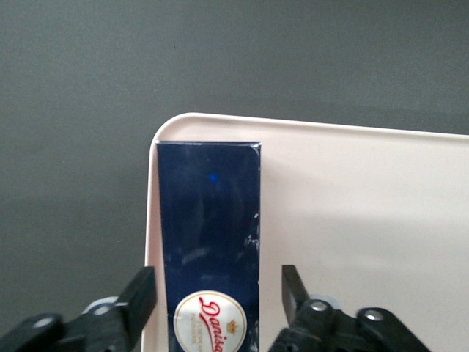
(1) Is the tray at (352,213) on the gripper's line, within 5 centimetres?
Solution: no
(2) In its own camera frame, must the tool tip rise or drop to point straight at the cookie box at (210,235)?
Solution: up
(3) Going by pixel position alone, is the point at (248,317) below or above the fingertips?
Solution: below
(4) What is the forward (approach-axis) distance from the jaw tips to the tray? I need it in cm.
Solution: 7.7 centimetres
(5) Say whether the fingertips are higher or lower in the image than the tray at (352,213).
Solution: lower
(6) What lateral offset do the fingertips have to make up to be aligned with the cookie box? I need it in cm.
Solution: 0.1 centimetres to the left
